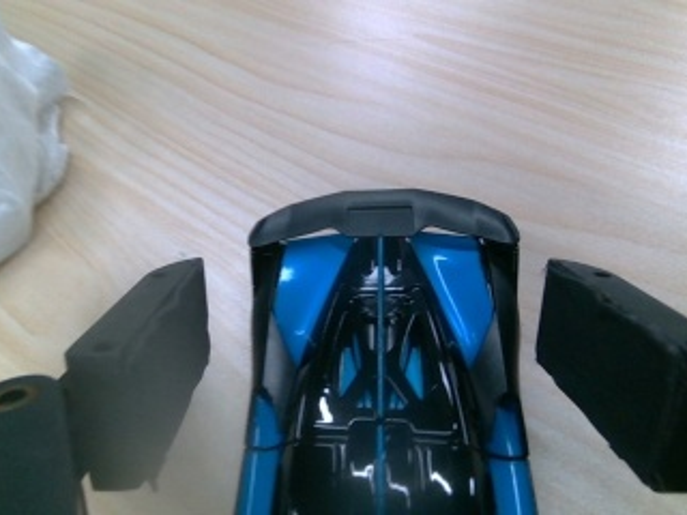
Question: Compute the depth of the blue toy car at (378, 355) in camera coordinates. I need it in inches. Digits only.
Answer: 3.4

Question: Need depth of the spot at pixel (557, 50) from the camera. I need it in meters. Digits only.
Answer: 0.197

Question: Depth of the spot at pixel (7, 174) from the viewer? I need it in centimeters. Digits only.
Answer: 15.4

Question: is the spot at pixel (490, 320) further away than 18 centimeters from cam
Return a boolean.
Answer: false

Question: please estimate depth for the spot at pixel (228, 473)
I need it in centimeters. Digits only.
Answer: 12.3

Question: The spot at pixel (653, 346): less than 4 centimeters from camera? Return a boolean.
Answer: false

